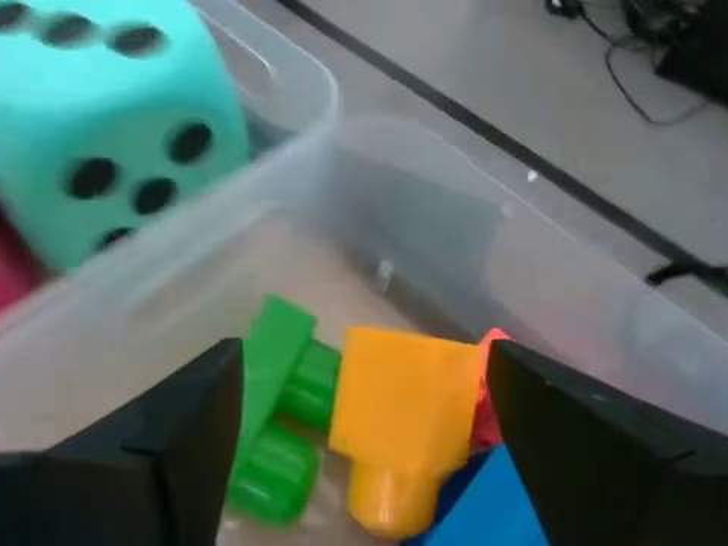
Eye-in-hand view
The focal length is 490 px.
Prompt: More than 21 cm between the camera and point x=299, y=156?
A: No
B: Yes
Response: A

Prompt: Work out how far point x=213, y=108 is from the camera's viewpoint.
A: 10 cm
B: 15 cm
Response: B

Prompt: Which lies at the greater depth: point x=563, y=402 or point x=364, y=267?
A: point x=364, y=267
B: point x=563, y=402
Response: A

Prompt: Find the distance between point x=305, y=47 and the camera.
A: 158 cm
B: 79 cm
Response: A

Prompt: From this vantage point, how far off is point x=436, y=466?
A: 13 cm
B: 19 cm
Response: A

